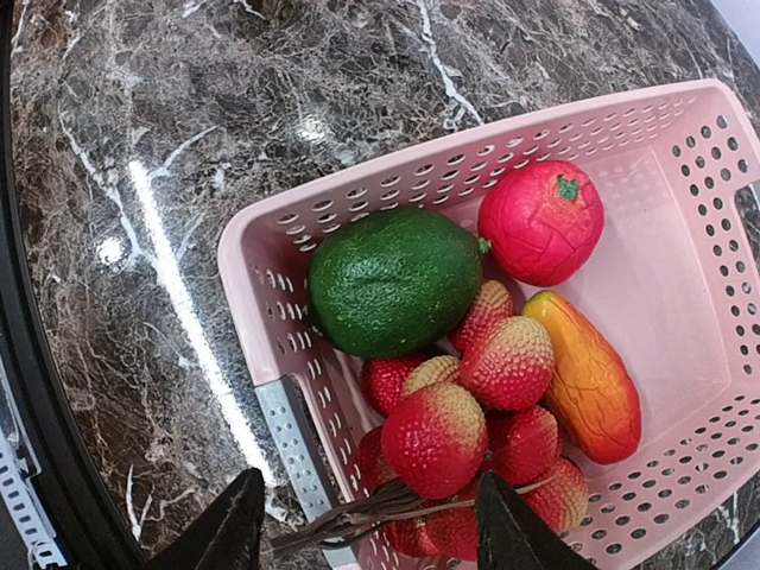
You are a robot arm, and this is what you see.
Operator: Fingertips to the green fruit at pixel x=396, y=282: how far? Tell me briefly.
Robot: 3.4 in in a straight line.
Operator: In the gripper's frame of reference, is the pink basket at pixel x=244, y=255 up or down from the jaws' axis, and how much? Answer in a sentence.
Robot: You'd move 1.3 in up.
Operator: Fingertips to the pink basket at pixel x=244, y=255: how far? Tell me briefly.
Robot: 3.7 in in a straight line.
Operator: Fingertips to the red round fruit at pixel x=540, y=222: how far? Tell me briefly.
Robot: 5.3 in in a straight line.
